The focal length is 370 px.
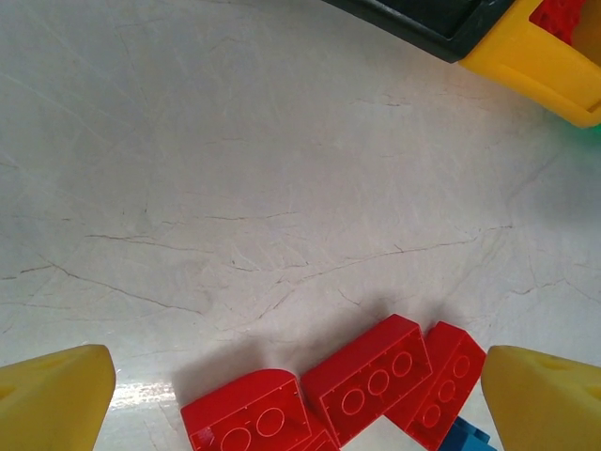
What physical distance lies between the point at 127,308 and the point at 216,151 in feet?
0.241

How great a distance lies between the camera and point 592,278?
30.3cm

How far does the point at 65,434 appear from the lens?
7.5 cm

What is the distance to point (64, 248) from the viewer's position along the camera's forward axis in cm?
13.5

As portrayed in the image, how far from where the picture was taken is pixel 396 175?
20.1 centimetres

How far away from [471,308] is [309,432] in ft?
0.456

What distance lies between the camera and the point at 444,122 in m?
0.213

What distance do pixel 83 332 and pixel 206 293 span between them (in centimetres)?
4.8

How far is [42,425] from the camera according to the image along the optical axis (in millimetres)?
69

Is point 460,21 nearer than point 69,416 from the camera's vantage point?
No

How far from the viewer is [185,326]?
15.7 centimetres

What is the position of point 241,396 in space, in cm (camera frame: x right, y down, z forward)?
(-2.2, 7.1, 15.3)

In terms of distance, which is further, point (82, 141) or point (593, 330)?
point (593, 330)

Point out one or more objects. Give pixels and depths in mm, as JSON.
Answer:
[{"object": "worktop", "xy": [236, 169], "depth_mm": 161}]

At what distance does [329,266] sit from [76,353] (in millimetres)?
124

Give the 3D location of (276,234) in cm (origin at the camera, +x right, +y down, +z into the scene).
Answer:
(-0.9, 0.4, 17.3)

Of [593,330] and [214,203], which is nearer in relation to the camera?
[214,203]

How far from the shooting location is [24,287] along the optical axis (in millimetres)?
131
